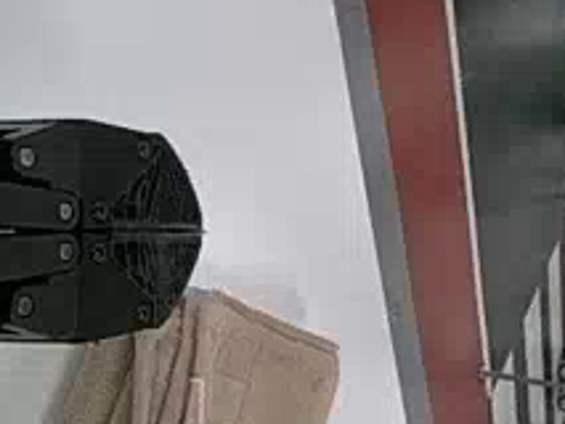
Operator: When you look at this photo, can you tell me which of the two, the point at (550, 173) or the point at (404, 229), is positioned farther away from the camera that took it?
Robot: the point at (550, 173)
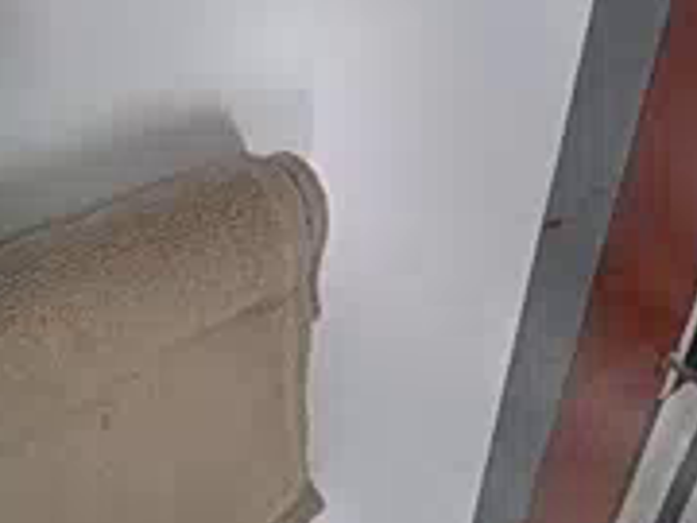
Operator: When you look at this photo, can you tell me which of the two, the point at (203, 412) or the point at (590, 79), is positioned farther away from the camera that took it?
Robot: the point at (590, 79)
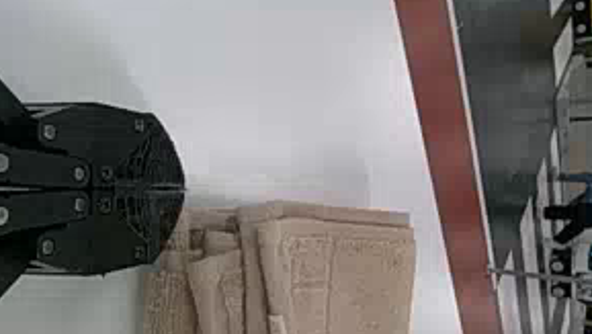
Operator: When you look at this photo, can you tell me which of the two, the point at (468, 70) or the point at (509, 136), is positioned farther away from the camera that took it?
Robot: the point at (509, 136)
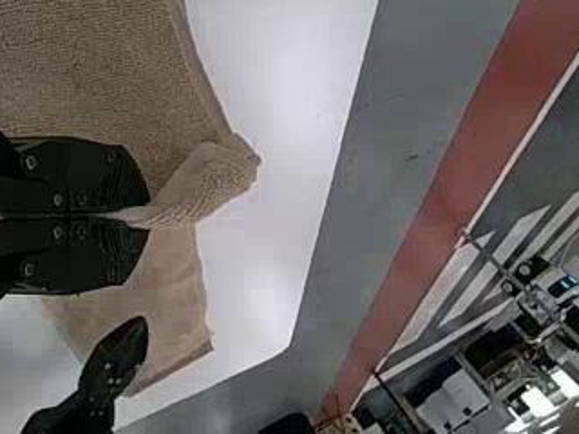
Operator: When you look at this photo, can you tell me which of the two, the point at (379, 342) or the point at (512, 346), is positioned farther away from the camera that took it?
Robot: the point at (512, 346)
